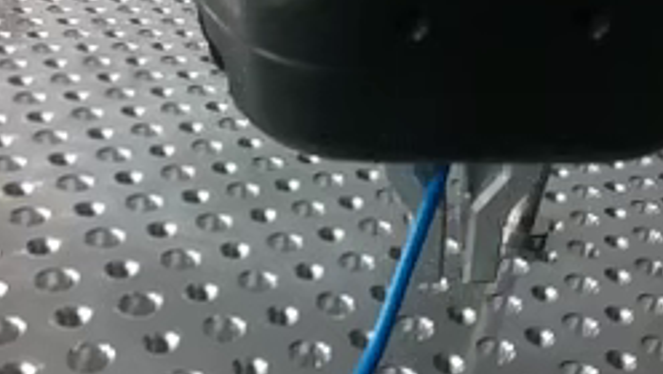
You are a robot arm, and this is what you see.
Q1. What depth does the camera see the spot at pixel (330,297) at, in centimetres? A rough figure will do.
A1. 20

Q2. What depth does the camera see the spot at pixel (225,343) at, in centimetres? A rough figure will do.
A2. 18

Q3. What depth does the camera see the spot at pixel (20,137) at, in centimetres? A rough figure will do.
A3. 25

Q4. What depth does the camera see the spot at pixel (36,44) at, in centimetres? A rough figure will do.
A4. 31

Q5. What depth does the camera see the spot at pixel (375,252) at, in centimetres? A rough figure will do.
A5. 22

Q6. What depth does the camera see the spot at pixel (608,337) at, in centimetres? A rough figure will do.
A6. 20

